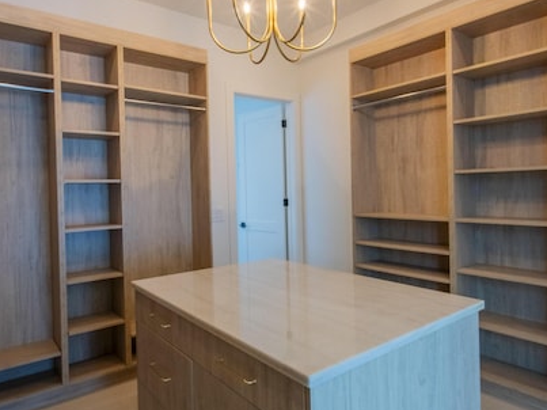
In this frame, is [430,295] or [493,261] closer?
[430,295]

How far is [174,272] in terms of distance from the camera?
343 centimetres

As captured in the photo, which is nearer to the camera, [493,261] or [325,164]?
[493,261]

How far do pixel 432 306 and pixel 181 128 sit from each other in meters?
2.61

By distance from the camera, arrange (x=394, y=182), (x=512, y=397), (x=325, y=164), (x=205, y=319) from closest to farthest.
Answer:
(x=205, y=319), (x=512, y=397), (x=394, y=182), (x=325, y=164)

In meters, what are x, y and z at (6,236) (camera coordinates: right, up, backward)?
(-1.80, -0.21, -2.71)

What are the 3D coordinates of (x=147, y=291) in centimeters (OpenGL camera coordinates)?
(-59, -40, -189)

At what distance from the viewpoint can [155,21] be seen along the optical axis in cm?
328

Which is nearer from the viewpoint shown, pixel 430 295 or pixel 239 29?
pixel 430 295

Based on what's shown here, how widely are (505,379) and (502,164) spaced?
1356 millimetres

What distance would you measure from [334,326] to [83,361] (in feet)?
7.89

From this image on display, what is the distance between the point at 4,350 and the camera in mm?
2676

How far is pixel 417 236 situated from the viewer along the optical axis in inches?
130

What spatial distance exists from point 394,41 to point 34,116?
2.64m

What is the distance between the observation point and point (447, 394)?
140 cm

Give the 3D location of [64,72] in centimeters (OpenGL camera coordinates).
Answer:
(-151, 96, -286)

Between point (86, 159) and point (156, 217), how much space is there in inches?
28.3

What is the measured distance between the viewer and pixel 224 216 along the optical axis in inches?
148

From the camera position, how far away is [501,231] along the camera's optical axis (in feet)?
9.11

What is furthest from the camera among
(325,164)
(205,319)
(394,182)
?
(325,164)

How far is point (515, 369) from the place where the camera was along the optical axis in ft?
8.85

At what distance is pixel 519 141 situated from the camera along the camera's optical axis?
264 centimetres

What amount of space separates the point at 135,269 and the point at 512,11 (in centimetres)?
314
